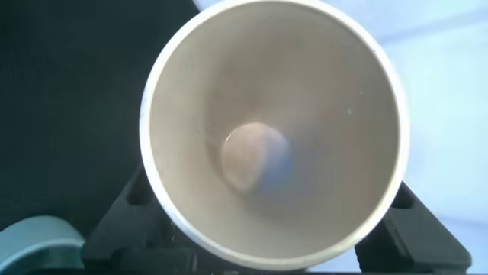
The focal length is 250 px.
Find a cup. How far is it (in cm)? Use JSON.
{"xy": [306, 91], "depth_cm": 10.8}
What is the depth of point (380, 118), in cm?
7.7
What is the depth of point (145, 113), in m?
0.068
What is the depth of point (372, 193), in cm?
7.2
